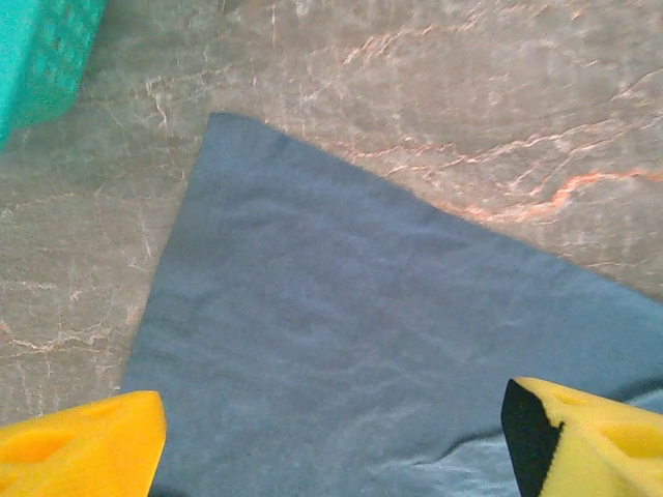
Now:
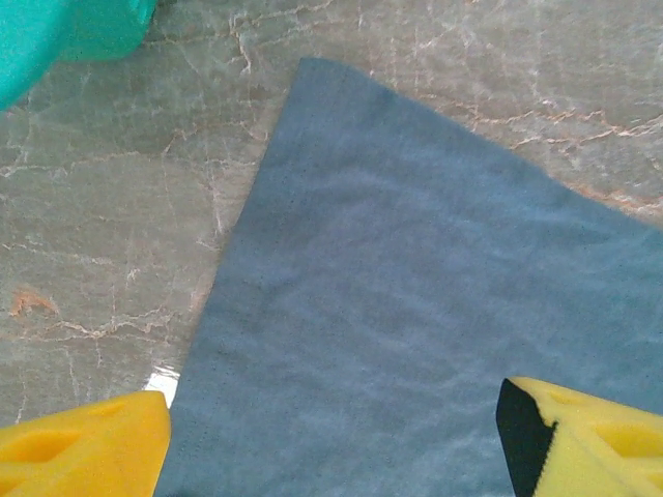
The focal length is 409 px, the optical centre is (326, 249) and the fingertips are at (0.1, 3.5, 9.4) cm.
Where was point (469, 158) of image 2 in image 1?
[353, 187]
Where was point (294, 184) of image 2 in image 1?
[211, 214]
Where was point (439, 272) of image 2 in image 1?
[337, 279]
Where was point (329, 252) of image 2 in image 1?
[244, 267]
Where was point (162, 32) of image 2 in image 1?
[89, 95]
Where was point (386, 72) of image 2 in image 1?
[279, 120]
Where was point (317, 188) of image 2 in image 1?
[230, 216]
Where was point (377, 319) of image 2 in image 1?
[288, 320]
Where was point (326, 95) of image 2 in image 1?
[233, 142]
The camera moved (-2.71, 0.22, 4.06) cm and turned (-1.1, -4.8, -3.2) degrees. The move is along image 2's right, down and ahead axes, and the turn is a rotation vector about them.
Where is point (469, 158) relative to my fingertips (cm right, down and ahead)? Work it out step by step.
In image 1: (353, 187)
Lens distortion: small
Corrected for the turn = (353, 187) rotated by (1.1, 4.8, 3.2) degrees = (392, 181)
Parallax in x = 392 - 469 = -77 px
Pixels from centre = 392 - 326 = 66 px
Depth = (focal length * move right - pixels from centre * move ahead) / parallax = (409 * (-2.71) - 66 * 4.06) / (-77) = (-1108.39 - 267.96) / (-77) = -1376.35 / (-77) = 17.9 cm
Right of the camera = (x - centre x) * depth / focal length = (469 - 326) * 17.9 / 409 = 6.3 cm
Down from the camera = (y - centre y) * depth / focal length = (158 - 249) * 17.9 / 409 = -4.0 cm
Offset = (right, down, depth) - fingertips = (6.3, -4.0, 17.9) - (0.1, 3.5, 9.4) = (6.2, -7.5, 8.5) cm
If I closed now, would that point be between the fingertips? no
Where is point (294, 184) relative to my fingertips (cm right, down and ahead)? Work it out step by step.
In image 1: (211, 214)
Lens distortion: small
Corrected for the turn = (211, 214) rotated by (1.1, 4.8, 3.2) degrees = (249, 202)
Parallax in x = 249 - 294 = -45 px
Pixels from centre = 249 - 326 = -77 px
Depth = (focal length * move right - pixels from centre * move ahead) / parallax = (409 * (-2.71) - (-77) * 4.06) / (-45) = (-1108.39 - (-312.62)) / (-45) = -795.77 / (-45) = 17.7 cm
Right of the camera = (x - centre x) * depth / focal length = (294 - 326) * 17.7 / 409 = -1.4 cm
Down from the camera = (y - centre y) * depth / focal length = (184 - 249) * 17.7 / 409 = -2.8 cm
Offset = (right, down, depth) - fingertips = (-1.4, -2.8, 17.7) - (0.1, 3.5, 9.4) = (-1.5, -6.3, 8.3) cm
If I closed now, would that point be between the fingertips? no
